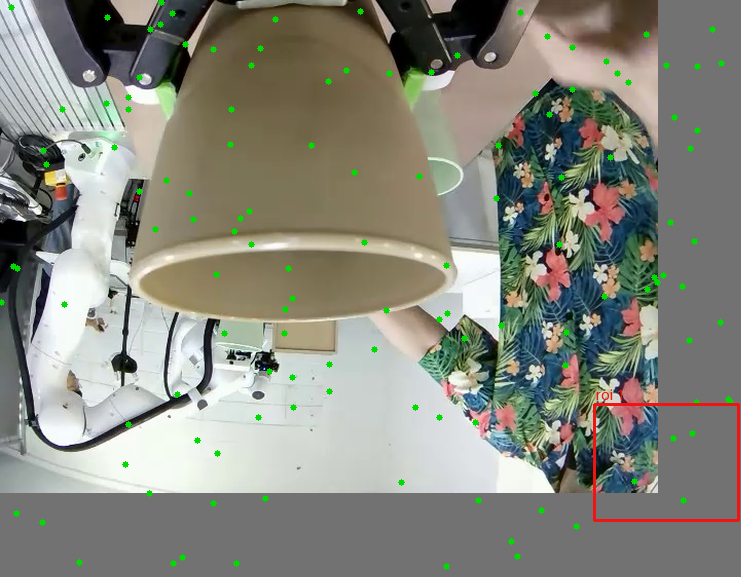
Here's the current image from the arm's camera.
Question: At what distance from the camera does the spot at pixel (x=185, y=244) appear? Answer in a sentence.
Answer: It's about 0.060 m away.

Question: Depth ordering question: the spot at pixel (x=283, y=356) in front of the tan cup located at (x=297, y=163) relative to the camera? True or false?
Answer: False.

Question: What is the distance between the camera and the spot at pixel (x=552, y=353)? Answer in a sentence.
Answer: It's 0.425 m away.

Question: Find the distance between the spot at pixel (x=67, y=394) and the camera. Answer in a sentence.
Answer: I'd estimate 0.629 m.

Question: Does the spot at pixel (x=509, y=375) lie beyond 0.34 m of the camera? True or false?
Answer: True.

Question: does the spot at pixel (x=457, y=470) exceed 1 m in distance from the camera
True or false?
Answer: True.

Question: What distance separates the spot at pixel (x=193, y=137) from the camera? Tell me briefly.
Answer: Close to 0.073 m.

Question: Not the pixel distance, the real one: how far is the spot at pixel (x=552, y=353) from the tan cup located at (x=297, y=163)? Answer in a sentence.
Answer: I get 0.506 m.

